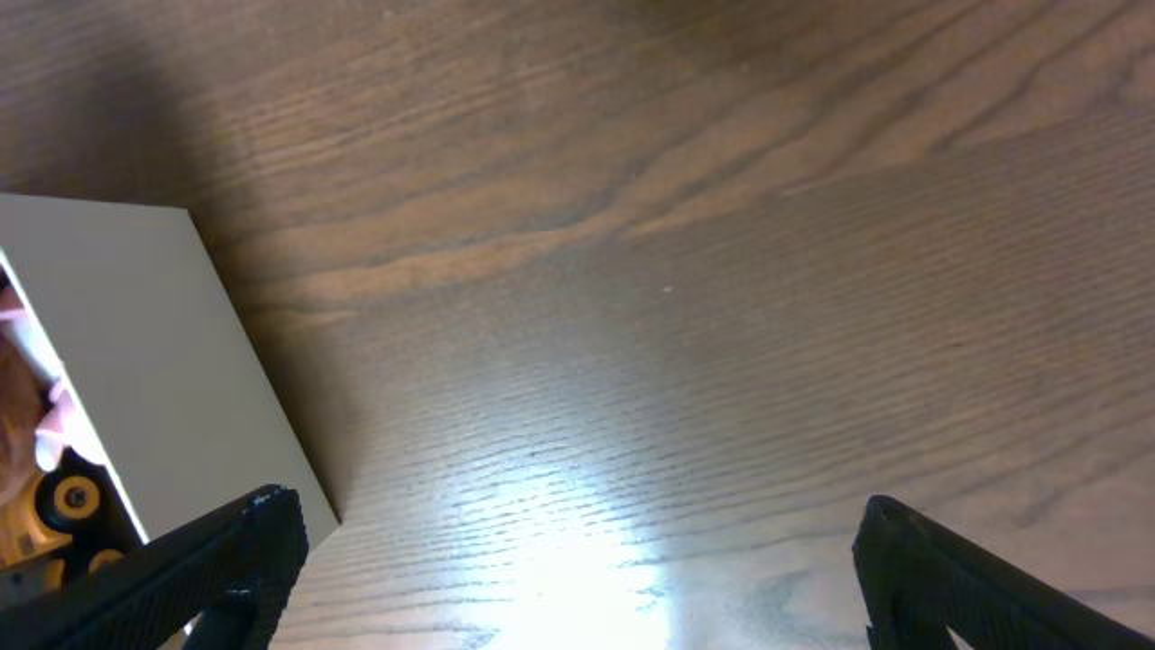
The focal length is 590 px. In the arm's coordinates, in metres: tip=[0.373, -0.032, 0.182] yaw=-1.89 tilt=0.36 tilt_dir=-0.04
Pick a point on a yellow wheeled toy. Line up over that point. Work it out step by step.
Yellow wheeled toy: at (71, 497)
Where the gripper would land: (613, 360)
Gap right in the picture ≈ -0.252 m
Gap up in the picture ≈ -0.064 m
Picture right, in the arm's axes = (cos(yaw), sin(yaw)) = (cos(-1.89), sin(-1.89)) = (-0.314, -0.949)
Picture up, in the arm's axes = (-sin(yaw), cos(yaw)) = (0.949, -0.314)
Move = gap right × picture right + gap up × picture up = -0.252 × (-0.314, -0.949) + (-0.064) × (0.949, -0.314) = (0.018, 0.259) m
New position = tip + move = (0.373, -0.032) + (0.018, 0.259) = (0.391, 0.227) m
Length of the move = √(0.018² + 0.259²) = 0.260 m
Lined up to begin with (within 0.02 m)? 0.260 ≥ 0.02, so no
